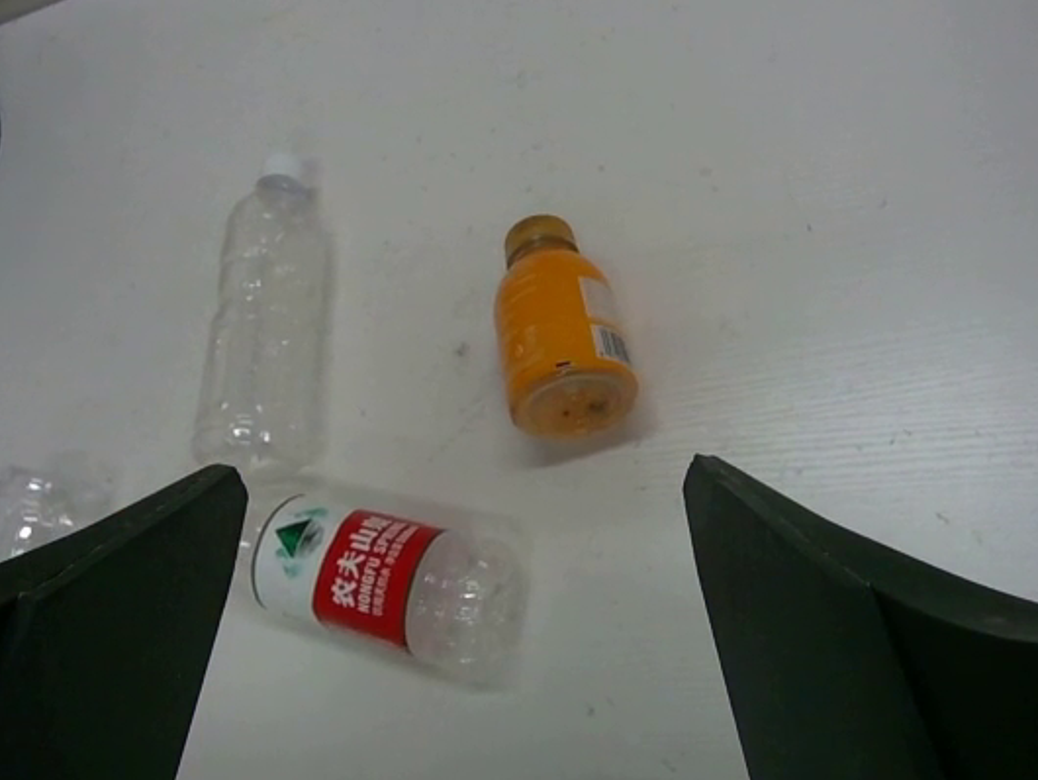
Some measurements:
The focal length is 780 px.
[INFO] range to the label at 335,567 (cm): 36.9
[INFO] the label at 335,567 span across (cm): 5.6
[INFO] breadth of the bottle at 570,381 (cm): 5.7
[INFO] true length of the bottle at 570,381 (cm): 12.0
